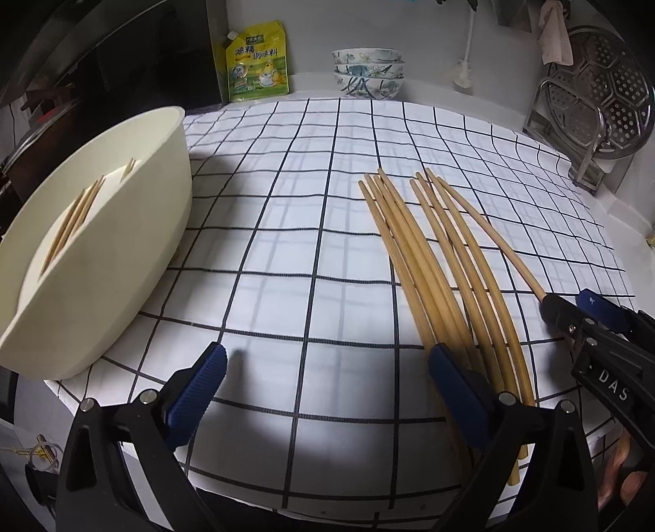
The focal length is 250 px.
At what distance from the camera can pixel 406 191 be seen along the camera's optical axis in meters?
0.195

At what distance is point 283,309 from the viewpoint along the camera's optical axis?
134 mm

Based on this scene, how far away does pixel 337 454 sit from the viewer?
0.090m

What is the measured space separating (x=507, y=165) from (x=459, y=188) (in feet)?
0.446

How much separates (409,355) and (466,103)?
53.6 centimetres

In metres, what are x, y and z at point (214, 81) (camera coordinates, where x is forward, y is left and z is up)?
(0.334, 0.215, 0.367)

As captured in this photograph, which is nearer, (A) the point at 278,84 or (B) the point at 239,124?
(B) the point at 239,124

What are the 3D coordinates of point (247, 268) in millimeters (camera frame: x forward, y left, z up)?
(151, 50, 4)

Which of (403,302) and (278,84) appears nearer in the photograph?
(403,302)

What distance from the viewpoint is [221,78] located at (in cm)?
34.1

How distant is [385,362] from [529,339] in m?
0.100

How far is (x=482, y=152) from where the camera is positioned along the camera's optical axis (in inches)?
10.24

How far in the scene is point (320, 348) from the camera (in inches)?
4.78

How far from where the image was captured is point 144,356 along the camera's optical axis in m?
0.112

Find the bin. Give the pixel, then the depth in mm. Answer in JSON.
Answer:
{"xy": [123, 246], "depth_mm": 93}

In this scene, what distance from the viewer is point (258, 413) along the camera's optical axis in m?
0.100

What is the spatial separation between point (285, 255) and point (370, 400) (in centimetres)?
10.0

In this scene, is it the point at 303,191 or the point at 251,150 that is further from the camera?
the point at 251,150
